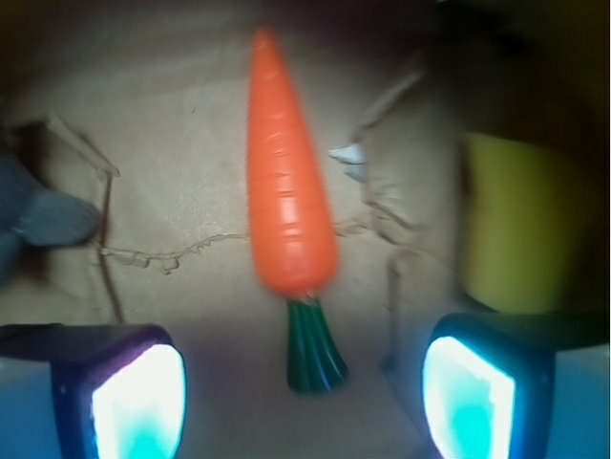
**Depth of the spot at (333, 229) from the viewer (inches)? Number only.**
4.4

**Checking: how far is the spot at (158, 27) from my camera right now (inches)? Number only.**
4.6

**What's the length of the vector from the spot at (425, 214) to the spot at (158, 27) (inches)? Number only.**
5.0

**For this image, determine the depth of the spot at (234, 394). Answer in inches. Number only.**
4.7

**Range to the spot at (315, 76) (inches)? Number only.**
4.8

